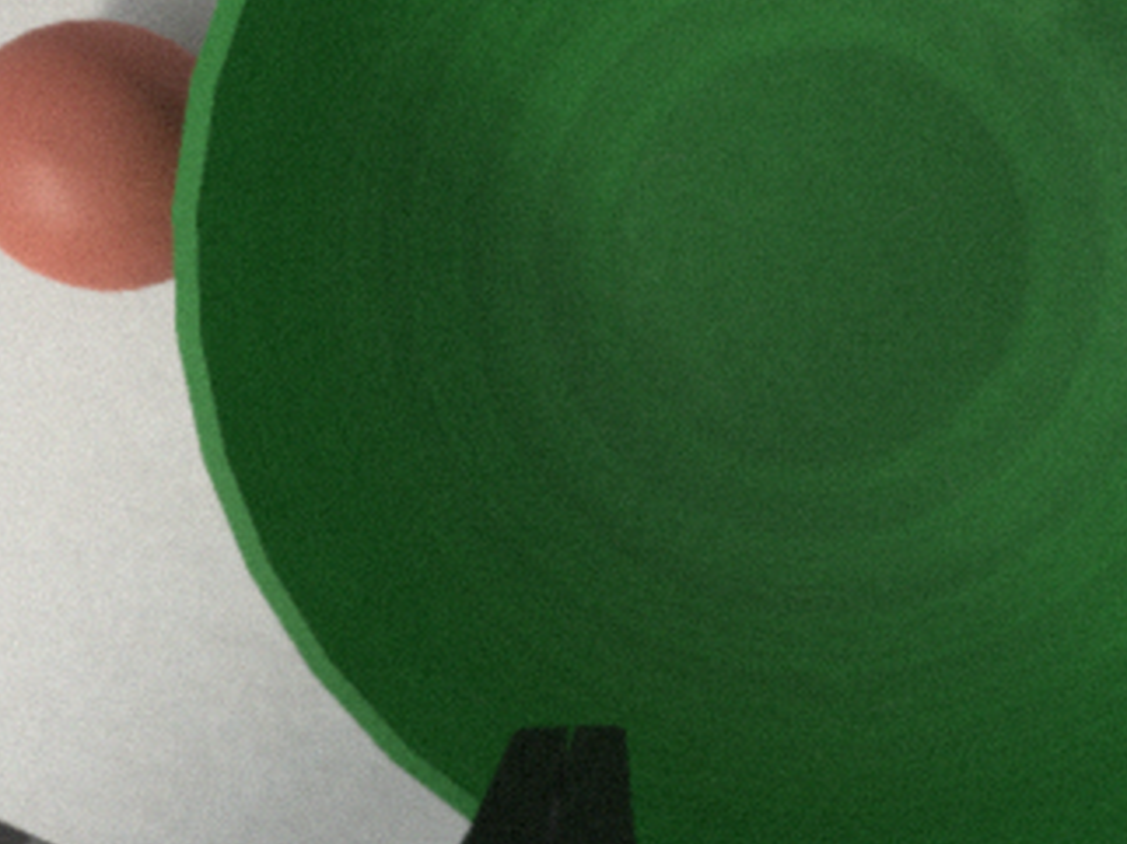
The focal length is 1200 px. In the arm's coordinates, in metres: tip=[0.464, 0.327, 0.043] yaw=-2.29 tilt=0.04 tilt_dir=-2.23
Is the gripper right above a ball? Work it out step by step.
Ball: pixel (78, 152)
Going straight down, the gripper lands at: (597, 462)
Gap right in the image ~ -0.072 m
Gap up in the image ~ 0.055 m
Image right, in the arm's axes = (cos(yaw), sin(yaw)) = (cos(-2.29), sin(-2.29)) = (-0.659, -0.752)
Image up, in the arm's axes = (-sin(yaw), cos(yaw)) = (0.752, -0.659)
Move = gap right * image right + gap up * image up = -0.072 * (-0.659, -0.752) + 0.055 * (0.752, -0.659) = (0.089, 0.018) m
Target = tip + move = (0.464, 0.327) + (0.089, 0.018) = (0.553, 0.345) m
Length of the move = sqrt(0.089**2 + 0.018**2) = 0.091 m
Lined up (within 0.02 m)? 0.091 >= 0.02, so no
